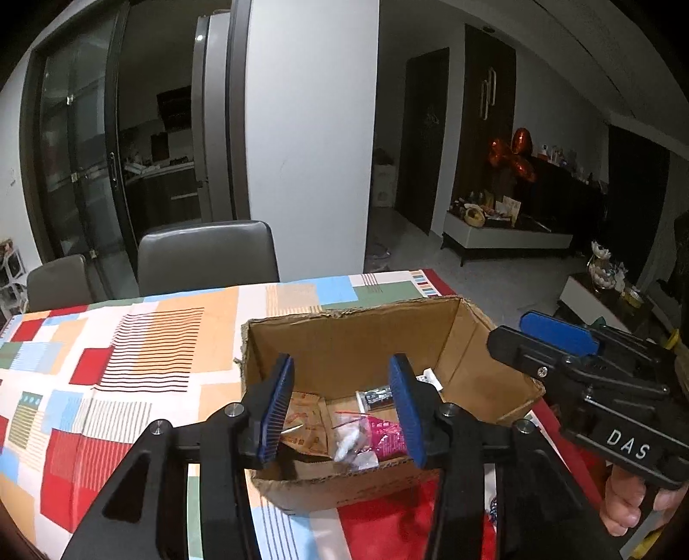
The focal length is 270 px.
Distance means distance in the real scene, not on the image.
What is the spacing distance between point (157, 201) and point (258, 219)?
2.425m

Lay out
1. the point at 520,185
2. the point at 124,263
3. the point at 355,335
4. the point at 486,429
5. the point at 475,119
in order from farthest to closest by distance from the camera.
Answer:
the point at 520,185 → the point at 475,119 → the point at 124,263 → the point at 355,335 → the point at 486,429

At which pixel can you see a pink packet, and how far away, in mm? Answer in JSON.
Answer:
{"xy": [385, 439], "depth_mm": 262}

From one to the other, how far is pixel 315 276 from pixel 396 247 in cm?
119.2

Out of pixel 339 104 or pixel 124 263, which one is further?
pixel 124 263

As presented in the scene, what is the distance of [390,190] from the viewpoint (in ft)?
10.871

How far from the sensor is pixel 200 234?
555 millimetres

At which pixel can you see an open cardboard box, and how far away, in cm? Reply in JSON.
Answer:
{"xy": [344, 340], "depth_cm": 26.3}

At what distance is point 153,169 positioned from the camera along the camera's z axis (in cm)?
236.0

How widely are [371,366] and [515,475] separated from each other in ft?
0.811

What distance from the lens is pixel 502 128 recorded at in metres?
1.795

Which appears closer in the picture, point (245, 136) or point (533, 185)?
point (245, 136)

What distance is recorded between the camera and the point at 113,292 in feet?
4.275

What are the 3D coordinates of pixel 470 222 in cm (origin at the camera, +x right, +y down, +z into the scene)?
(108.0, -58.7, 196.8)

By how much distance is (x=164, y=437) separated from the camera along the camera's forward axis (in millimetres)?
61

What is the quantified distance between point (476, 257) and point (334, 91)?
2.010 meters

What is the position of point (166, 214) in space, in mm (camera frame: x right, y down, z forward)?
(-2185, -977, 2683)

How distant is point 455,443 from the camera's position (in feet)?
0.212

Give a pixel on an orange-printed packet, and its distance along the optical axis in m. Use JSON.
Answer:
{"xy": [308, 420], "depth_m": 0.257}

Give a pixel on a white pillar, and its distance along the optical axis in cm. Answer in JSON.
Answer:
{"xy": [310, 138], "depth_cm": 104.8}

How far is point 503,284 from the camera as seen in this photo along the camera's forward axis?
1.980m

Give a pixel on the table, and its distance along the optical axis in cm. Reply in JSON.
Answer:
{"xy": [128, 344], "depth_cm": 37.1}

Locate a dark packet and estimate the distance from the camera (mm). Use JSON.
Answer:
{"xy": [374, 396], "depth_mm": 310}
